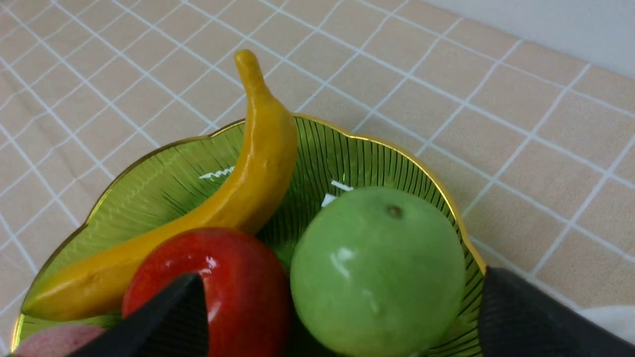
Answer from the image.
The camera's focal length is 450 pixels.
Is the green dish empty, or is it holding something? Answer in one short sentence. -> The green dish is holding several items.
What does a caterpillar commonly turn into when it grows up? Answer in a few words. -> A butterfly or moth
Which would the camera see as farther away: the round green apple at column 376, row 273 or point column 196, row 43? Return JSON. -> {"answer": "point column 196, row 43"}
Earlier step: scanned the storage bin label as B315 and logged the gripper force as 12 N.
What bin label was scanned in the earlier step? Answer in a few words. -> B315
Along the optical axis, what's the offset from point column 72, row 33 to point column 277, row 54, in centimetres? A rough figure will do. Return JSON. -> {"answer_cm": -9}
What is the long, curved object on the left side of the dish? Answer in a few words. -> A yellow banana
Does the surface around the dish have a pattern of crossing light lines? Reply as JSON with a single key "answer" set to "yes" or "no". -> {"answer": "yes"}
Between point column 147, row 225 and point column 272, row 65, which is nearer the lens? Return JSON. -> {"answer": "point column 147, row 225"}
